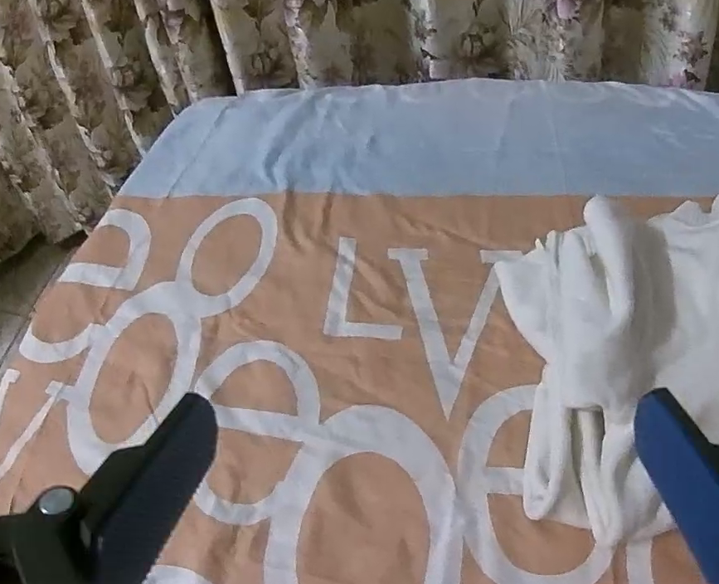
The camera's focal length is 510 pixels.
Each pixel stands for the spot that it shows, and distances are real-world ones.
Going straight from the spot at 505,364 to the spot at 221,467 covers 21.5 cm.
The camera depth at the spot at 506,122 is 56.3 cm.
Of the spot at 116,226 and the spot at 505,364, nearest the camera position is the spot at 505,364.
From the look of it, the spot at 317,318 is 41.5 cm from the camera.
